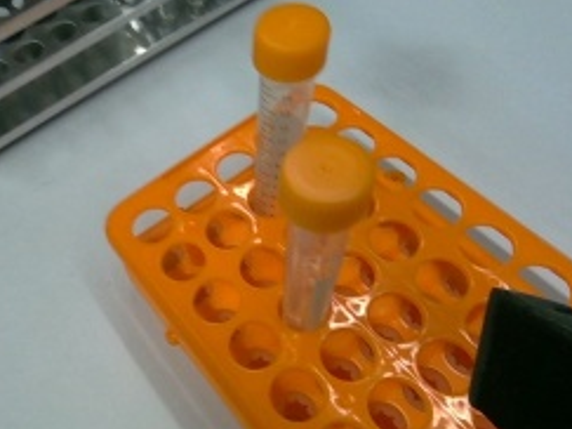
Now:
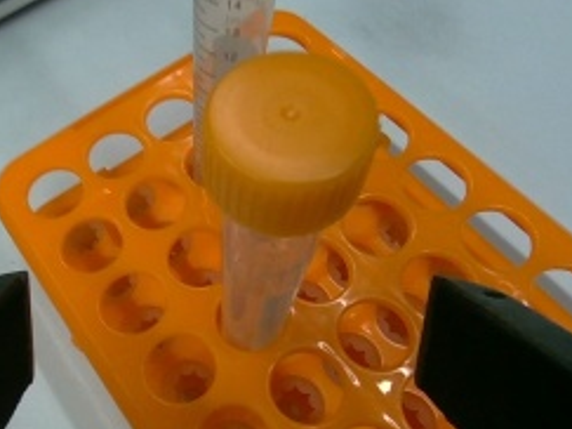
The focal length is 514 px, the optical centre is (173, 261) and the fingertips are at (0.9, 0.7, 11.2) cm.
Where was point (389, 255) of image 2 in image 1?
[404, 261]
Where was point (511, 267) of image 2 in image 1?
[499, 266]
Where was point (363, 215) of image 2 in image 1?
[386, 235]
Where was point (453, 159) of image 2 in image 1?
[451, 188]
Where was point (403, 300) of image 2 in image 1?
[415, 291]
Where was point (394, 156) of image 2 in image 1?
[407, 188]
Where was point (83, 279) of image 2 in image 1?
[179, 286]
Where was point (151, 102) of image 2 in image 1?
[220, 156]
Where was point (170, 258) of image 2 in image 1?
[241, 268]
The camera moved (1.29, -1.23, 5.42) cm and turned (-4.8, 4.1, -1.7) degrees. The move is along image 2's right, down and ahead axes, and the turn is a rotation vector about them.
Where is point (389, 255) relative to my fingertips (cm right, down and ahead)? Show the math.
Same point in image 1: (404, 261)
Lens distortion: small
With the camera's turn undone = (404, 261) rotated by (4.8, -4.1, 1.7) degrees = (362, 225)
Parallax in y = 225 - 255 = -30 px
Pixels from centre = 225 - 261 = -36 px
Depth = (focal length · move down - pixels from centre · move ahead) / parallax = (514 · (-1.23) - (-36) · 5.42) / (-30) = (-632.22 - (-195.12)) / (-30) = -437.1 / (-30) = 14.6 cm
Right of the camera = (x - centre x) · depth / focal length = (389 - 173) · 14.6 / 514 = 6.1 cm
Down from the camera = (y - centre y) · depth / focal length = (255 - 261) · 14.6 / 514 = -0.2 cm
Offset = (right, down, depth) - fingertips = (6.1, -0.2, 14.6) - (0.9, 0.7, 11.2) = (5.2, -0.9, 3.4) cm
If I closed now, would that point be between the fingertips? no
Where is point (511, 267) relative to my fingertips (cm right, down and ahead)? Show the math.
Same point in image 1: (499, 266)
Lens distortion: small
With the camera's turn undone = (499, 266) rotated by (4.8, -4.1, 1.7) degrees = (450, 232)
Parallax in x = 450 - 511 = -61 px
Pixels from centre = 450 - 173 = 277 px
Depth = (focal length · move right - pixels from centre · move ahead) / parallax = (514 · 1.29 - 277 · 5.42) / (-61) = (663.06 - 1501.34) / (-61) = -838.28 / (-61) = 13.7 cm
Right of the camera = (x - centre x) · depth / focal length = (511 - 173) · 13.7 / 514 = 9.0 cm
Down from the camera = (y - centre y) · depth / focal length = (267 - 261) · 13.7 / 514 = 0.2 cm
Offset = (right, down, depth) - fingertips = (9.0, 0.2, 13.7) - (0.9, 0.7, 11.2) = (8.1, -0.5, 2.5) cm
If I closed now, would that point be between the fingertips? no
